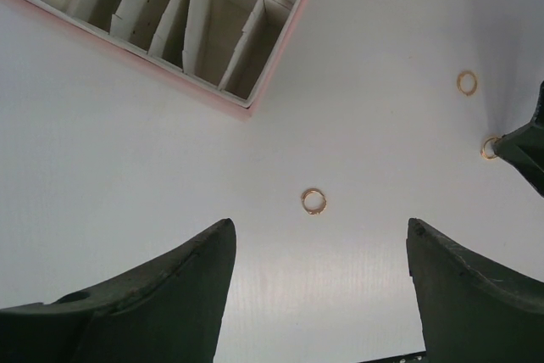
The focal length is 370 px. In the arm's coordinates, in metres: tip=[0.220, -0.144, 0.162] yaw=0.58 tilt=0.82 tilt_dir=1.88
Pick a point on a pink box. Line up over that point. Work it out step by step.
Pink box: pixel (198, 29)
Where the gripper would land: (270, 188)
Gap right in the image ≈ -0.049 m
Gap up in the image ≈ 0.101 m
Image right, in the arm's axes = (cos(yaw), sin(yaw)) = (cos(0.58), sin(0.58)) = (0.836, 0.548)
Image up, in the arm's axes = (-sin(yaw), cos(yaw)) = (-0.548, 0.836)
Move = gap right × image right + gap up × image up = -0.049 × (0.836, 0.548) + 0.101 × (-0.548, 0.836) = (-0.096, 0.058) m
Goal = tip + move = (0.220, -0.144) + (-0.096, 0.058) = (0.124, -0.086) m
Distance to move = √((-0.096)² + 0.058²) = 0.112 m
Lined up before moving (within 0.02 m)? 0.112 ≥ 0.02, so no
